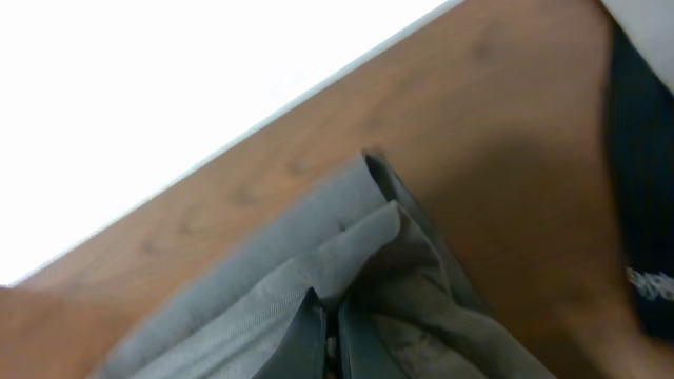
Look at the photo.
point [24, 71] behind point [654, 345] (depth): 16.8 centimeters
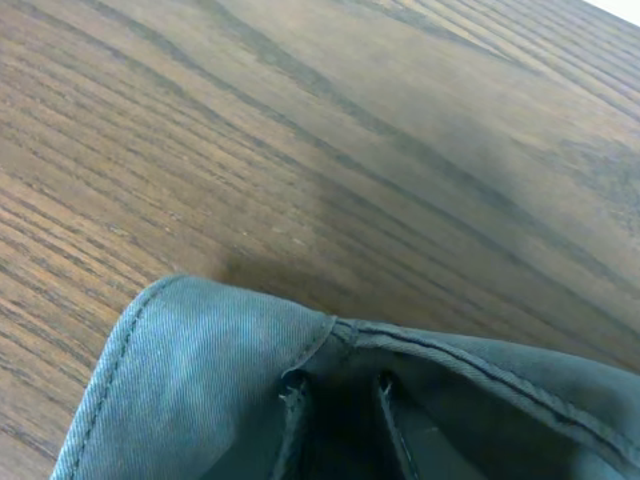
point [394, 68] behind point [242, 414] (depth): 5.8 centimeters
